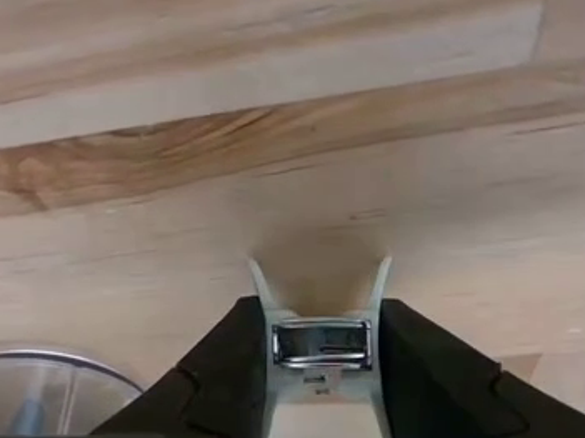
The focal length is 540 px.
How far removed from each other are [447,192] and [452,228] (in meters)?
0.011

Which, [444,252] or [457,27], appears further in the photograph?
[444,252]

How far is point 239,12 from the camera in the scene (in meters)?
0.068

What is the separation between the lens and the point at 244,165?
8.9cm

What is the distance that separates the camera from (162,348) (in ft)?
0.454

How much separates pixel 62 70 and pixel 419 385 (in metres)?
0.066

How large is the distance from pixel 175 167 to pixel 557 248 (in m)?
0.076

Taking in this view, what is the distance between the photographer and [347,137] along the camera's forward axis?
0.085 meters

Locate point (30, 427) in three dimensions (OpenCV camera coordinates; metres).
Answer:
(-0.086, 0.068, 0.169)

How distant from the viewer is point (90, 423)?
17.6cm

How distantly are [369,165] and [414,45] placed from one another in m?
0.022

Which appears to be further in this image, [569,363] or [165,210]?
[569,363]

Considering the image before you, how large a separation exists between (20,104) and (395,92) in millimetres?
55

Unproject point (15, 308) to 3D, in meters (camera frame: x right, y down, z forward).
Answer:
(-0.064, 0.021, 0.121)

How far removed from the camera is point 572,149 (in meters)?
0.089

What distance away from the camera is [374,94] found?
79 mm

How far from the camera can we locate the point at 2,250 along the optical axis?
0.342 ft

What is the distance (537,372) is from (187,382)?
123 mm

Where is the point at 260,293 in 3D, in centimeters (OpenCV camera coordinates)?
(-0.6, 1.5, 10.4)

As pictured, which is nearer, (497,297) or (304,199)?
(304,199)

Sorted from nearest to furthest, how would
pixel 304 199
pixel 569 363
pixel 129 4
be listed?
pixel 129 4
pixel 304 199
pixel 569 363

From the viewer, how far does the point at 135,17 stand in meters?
0.068

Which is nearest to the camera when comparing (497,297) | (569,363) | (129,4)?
(129,4)
